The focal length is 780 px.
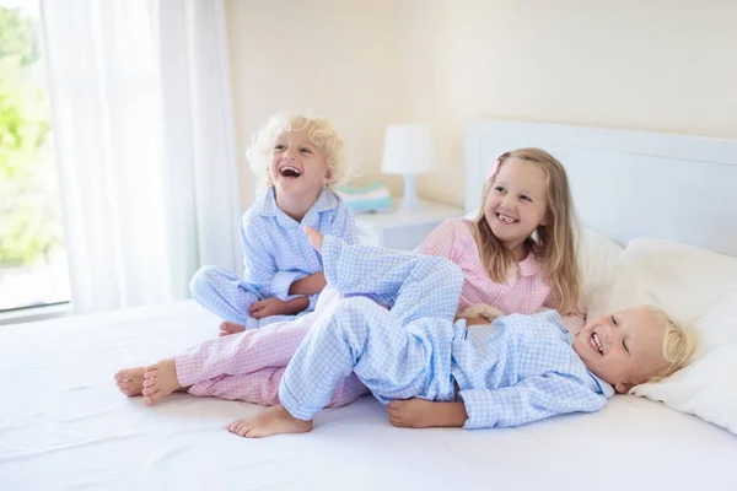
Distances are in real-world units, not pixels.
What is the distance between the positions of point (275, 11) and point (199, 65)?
417 millimetres

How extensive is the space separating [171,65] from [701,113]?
191 cm

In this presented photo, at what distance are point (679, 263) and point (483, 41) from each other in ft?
4.40

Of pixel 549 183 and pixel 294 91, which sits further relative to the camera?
pixel 294 91

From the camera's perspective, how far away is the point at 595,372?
1778 millimetres

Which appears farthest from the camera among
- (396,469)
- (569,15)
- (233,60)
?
(233,60)

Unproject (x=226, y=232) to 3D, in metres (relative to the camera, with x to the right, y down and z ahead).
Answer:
(-0.59, -0.05, 3.22)

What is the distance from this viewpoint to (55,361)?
202 centimetres

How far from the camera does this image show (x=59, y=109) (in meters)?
2.89

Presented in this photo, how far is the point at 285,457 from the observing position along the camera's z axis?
149 centimetres

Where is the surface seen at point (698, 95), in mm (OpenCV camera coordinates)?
(923, -421, 2176)

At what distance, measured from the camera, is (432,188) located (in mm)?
3459

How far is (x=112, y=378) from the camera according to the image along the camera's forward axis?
1.90 metres

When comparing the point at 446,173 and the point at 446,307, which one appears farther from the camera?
the point at 446,173

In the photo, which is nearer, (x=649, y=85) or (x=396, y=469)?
(x=396, y=469)

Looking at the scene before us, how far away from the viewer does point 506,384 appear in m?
1.71

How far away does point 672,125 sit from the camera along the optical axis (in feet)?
7.45

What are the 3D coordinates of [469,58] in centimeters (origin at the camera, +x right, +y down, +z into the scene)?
(40, -74, 309)

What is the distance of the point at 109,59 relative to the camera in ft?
9.57

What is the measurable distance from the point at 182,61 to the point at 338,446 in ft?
6.46

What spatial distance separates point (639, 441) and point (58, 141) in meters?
2.32

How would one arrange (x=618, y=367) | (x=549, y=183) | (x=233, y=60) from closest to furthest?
1. (x=618, y=367)
2. (x=549, y=183)
3. (x=233, y=60)

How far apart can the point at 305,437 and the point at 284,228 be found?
2.87 ft
